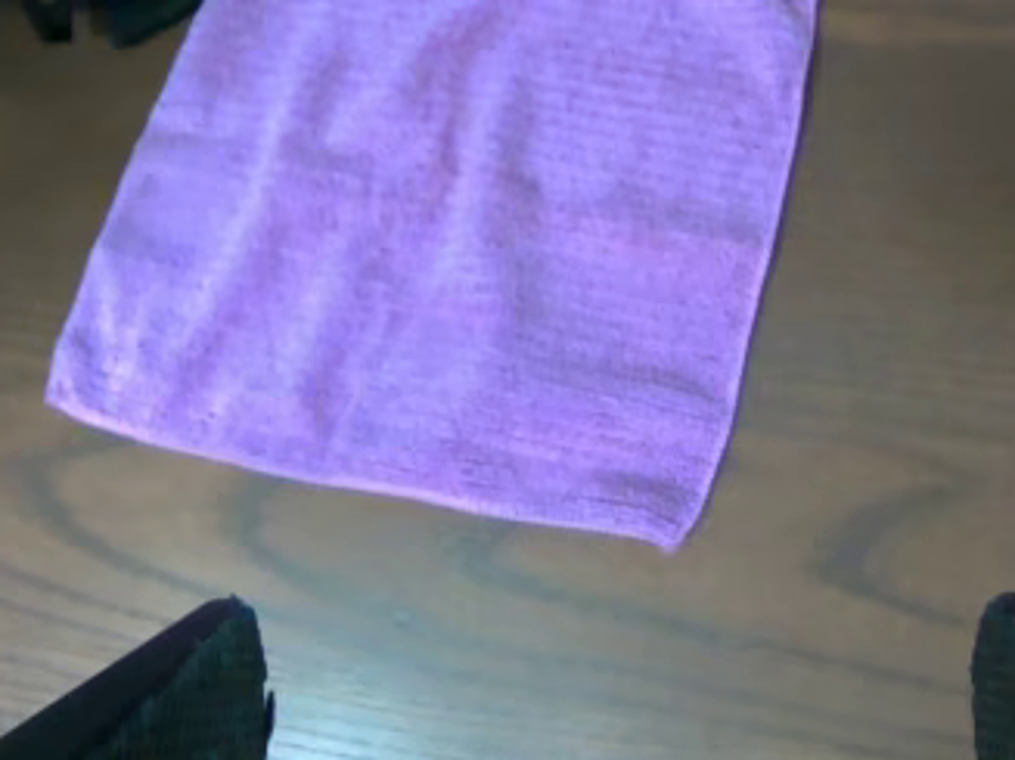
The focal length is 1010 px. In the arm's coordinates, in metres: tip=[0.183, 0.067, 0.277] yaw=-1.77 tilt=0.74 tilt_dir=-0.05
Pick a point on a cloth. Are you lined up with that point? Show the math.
Cloth: pixel (417, 299)
Spot straight below the gripper: (713, 637)
Gap right in the picture ≈ -0.118 m
Gap up in the picture ≈ 0.132 m
Picture right, in the arm's axes = (cos(yaw), sin(yaw)) = (cos(-1.77), sin(-1.77)) = (-0.198, -0.980)
Picture up, in the arm's axes = (-sin(yaw), cos(yaw)) = (0.980, -0.198)
Move = gap right × picture right + gap up × picture up = -0.118 × (-0.198, -0.980) + 0.132 × (0.980, -0.198) = (0.153, 0.090) m
Goal = tip + move = (0.183, 0.067) + (0.153, 0.090) = (0.336, 0.157) m
Distance to move = √(0.153² + 0.090²) = 0.178 m
Lined up (within 0.02 m)? 0.178 ≥ 0.02, so no
